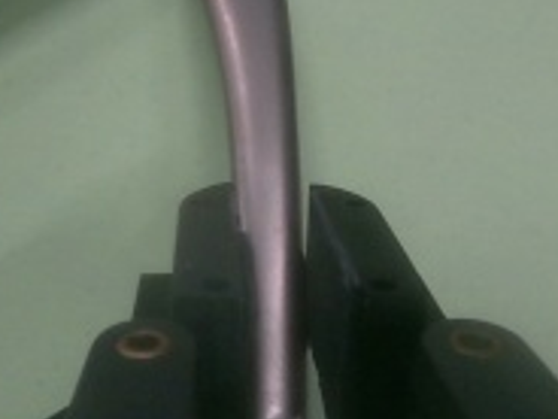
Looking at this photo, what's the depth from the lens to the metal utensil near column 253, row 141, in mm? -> 105 mm.
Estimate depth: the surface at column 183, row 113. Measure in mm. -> 138 mm.
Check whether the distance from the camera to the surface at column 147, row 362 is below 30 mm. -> No.
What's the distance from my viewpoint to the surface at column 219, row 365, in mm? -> 74 mm.
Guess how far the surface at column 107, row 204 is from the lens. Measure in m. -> 0.126 m.
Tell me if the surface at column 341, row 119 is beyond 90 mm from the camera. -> Yes.
